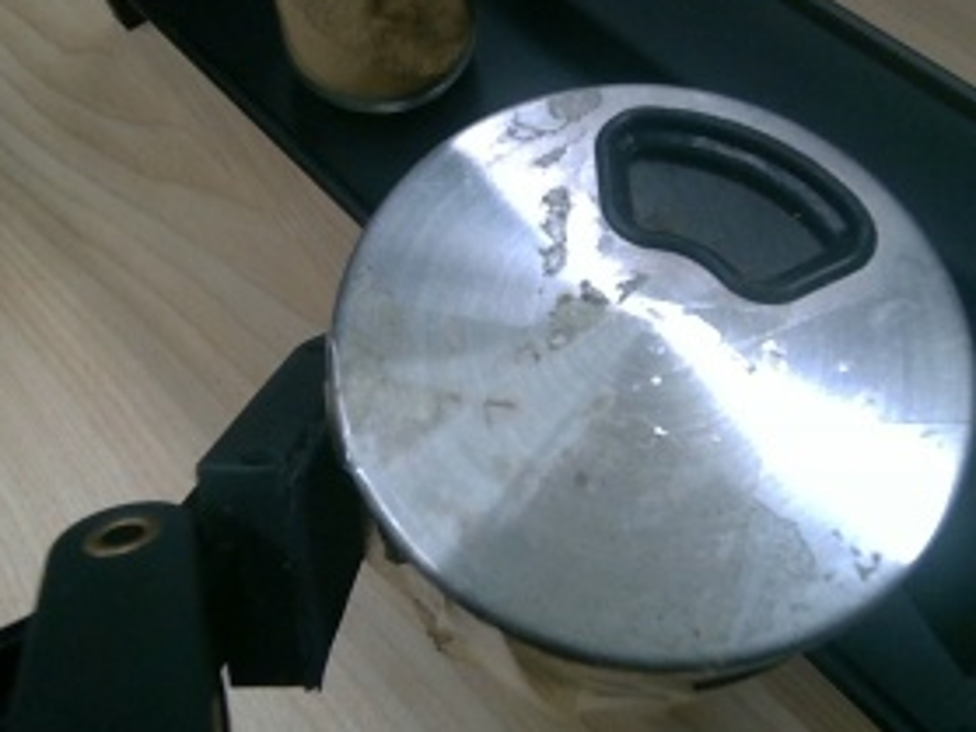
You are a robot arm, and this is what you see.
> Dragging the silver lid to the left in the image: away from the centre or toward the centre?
toward the centre
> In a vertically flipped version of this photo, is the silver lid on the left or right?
right
